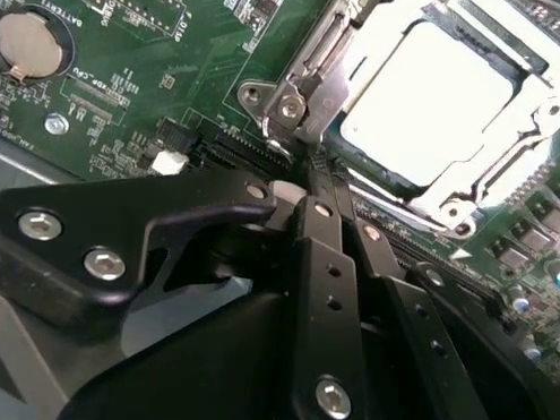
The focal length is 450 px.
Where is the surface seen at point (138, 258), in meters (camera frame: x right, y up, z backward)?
(-0.023, -0.008, -0.074)

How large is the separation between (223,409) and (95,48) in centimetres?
12.4

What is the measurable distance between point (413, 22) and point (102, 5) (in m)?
0.093

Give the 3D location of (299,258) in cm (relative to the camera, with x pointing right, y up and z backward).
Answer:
(0.4, -1.0, -9.3)

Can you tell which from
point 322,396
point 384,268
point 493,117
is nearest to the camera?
point 322,396

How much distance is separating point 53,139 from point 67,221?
101 mm

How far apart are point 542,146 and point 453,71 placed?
4.7 centimetres

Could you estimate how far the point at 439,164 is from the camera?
15.0 cm

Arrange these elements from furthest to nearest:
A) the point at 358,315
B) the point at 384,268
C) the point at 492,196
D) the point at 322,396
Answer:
the point at 492,196, the point at 384,268, the point at 358,315, the point at 322,396

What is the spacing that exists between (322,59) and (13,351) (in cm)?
10.8

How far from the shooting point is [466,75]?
0.437 ft

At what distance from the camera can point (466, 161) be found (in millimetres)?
150

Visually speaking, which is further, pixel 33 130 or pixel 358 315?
pixel 33 130

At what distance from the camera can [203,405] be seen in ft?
0.199

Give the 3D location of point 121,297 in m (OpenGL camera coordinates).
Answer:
(-0.024, -0.013, -0.067)

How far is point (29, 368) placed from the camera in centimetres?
6.6

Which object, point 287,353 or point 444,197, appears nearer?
point 287,353

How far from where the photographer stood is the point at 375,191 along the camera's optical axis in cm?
16.2

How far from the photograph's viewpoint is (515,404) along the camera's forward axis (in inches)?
3.50

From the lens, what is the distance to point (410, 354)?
80 mm

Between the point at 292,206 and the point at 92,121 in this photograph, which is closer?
the point at 292,206

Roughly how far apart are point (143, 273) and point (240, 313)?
0.060ft

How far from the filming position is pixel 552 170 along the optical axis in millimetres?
156
